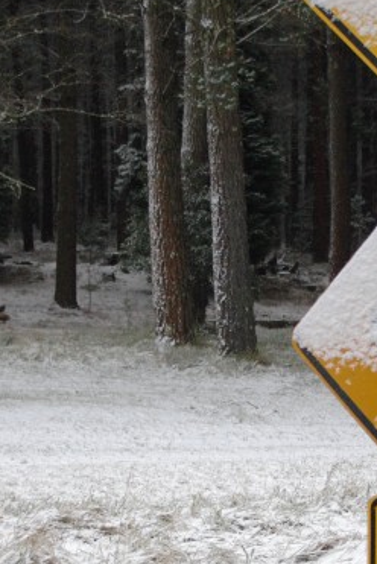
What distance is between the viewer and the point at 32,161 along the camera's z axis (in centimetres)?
3975

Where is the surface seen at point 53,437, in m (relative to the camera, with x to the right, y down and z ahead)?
(-1.48, 1.71, 9.95)

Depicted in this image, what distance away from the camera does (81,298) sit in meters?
27.7

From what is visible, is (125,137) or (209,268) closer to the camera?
(209,268)

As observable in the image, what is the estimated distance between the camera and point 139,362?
52.7ft

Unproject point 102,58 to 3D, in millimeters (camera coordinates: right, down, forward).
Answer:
(-3470, -9068, 39205)

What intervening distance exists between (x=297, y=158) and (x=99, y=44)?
1755cm

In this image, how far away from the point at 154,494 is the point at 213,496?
435mm

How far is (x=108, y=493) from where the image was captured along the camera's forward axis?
6495 millimetres

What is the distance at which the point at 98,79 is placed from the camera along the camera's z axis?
125 feet

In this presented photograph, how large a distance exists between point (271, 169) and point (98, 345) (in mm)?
9255

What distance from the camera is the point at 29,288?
29.7 m

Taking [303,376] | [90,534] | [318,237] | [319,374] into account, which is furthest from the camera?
[318,237]

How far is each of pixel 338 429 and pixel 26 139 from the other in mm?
30506

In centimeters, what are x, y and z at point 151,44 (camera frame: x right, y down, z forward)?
(-62, -409, 1663)

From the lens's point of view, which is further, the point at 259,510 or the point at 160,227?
the point at 160,227

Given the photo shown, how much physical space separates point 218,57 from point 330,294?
47.3 ft

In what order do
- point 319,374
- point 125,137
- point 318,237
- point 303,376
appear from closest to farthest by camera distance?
point 319,374 < point 303,376 < point 318,237 < point 125,137

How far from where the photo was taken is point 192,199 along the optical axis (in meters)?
19.8

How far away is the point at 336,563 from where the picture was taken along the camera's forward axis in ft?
16.6

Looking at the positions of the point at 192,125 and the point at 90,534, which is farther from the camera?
the point at 192,125

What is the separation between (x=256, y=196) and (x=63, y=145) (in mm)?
5284

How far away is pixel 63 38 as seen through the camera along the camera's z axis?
25940mm
